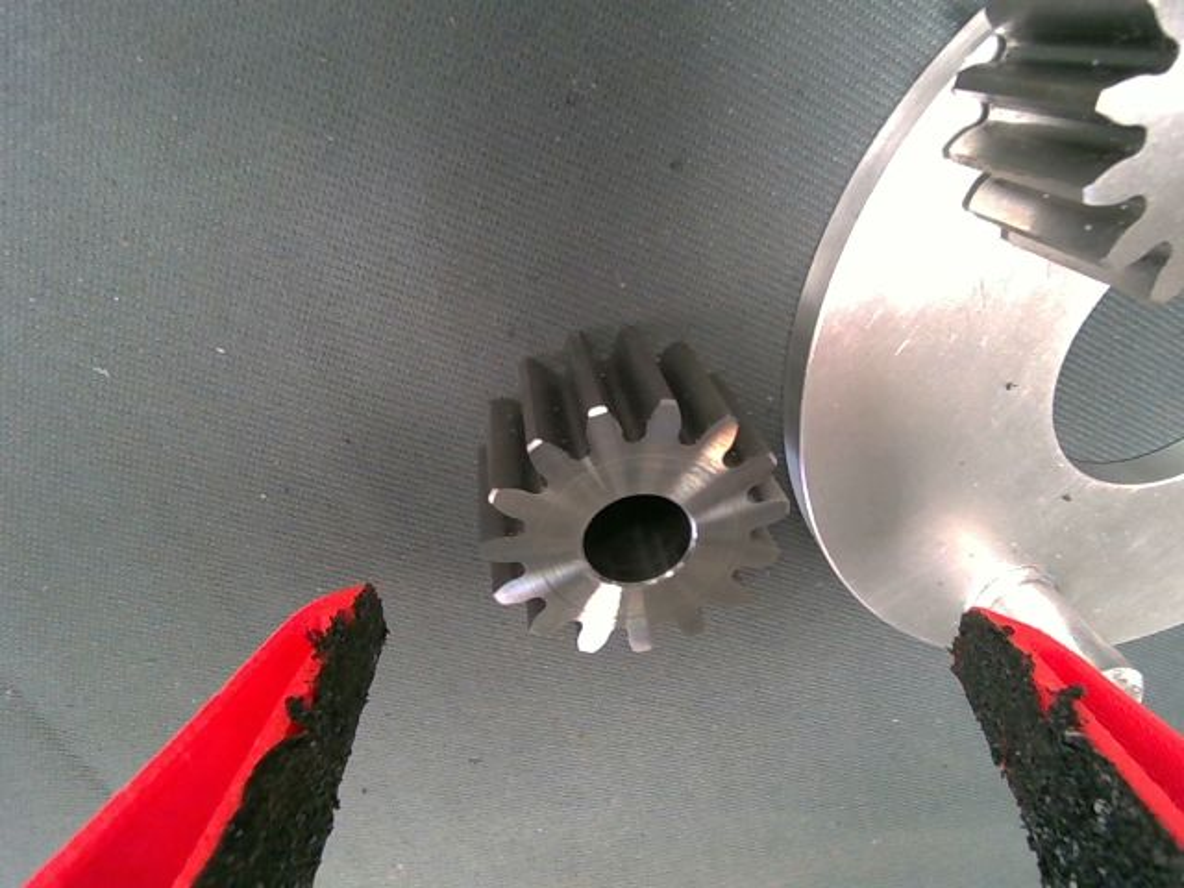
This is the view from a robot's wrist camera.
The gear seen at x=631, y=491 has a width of 4.1 cm.
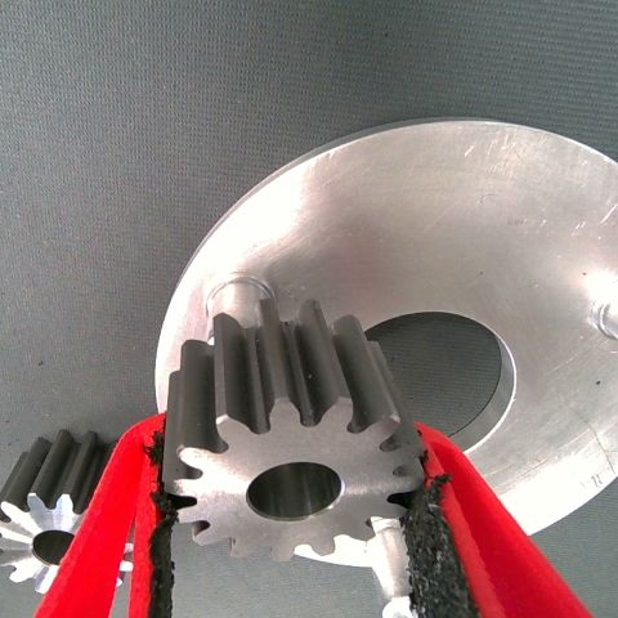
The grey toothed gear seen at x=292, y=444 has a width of 3.7 cm.
